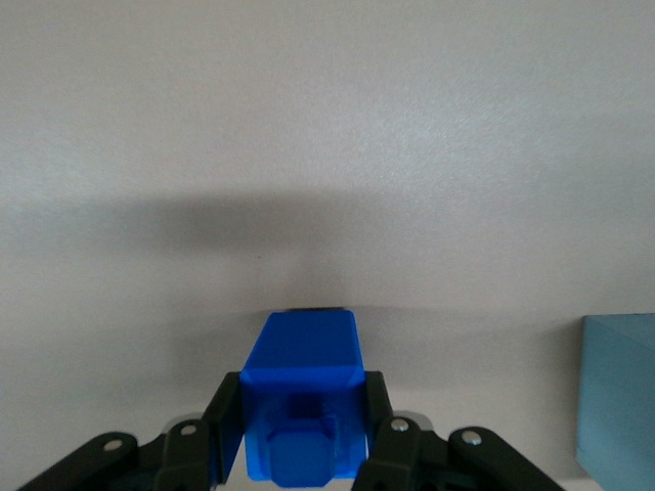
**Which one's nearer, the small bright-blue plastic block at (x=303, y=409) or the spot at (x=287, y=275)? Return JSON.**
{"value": "small bright-blue plastic block at (x=303, y=409)"}

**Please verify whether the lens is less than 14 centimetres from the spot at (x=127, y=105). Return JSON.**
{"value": false}

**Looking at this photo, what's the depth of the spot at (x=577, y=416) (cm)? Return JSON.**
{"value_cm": 22.9}

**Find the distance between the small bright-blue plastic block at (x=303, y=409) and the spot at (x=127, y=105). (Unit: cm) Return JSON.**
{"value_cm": 17.6}

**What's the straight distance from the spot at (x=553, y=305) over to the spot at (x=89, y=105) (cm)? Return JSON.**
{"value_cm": 27.5}

